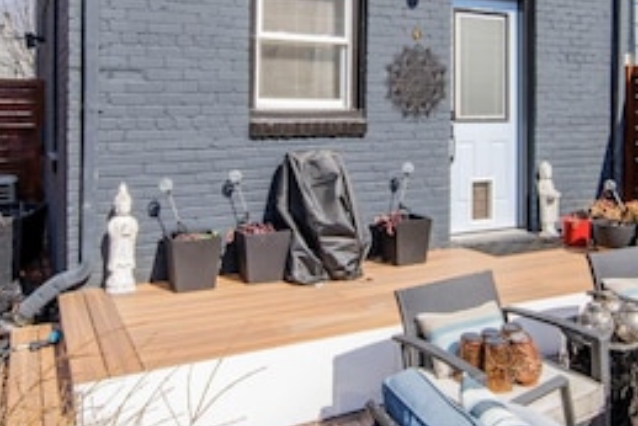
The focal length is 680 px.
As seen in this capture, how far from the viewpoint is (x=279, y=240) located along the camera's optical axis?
17.4 ft

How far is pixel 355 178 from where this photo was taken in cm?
589

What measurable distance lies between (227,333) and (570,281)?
269 centimetres

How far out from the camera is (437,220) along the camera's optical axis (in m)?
6.29

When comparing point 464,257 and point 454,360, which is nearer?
point 454,360

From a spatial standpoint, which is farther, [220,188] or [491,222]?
[491,222]

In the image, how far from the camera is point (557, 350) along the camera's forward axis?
4800 millimetres

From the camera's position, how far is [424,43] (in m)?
5.97

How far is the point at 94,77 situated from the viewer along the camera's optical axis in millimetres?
4902

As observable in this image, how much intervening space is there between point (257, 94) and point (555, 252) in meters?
3.09

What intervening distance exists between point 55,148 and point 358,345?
3.81 meters

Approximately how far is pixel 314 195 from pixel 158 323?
1613 millimetres

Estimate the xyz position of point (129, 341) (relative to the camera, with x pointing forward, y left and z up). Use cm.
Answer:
(406, 106, -69)

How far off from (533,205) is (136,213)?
3927 millimetres

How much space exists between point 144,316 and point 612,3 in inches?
227

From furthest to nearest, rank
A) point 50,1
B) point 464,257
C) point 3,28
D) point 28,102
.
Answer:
point 3,28, point 28,102, point 50,1, point 464,257

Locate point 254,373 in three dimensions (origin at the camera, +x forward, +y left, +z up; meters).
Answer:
(3.86, 0.33, -0.83)

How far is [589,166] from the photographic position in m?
7.14

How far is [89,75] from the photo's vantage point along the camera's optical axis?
4.88 meters

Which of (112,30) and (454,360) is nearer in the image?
(454,360)

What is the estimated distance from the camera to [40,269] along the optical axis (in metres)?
7.25

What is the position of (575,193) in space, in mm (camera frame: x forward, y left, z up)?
(7082, -2713, 234)

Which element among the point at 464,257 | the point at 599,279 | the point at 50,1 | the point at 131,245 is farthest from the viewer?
the point at 50,1
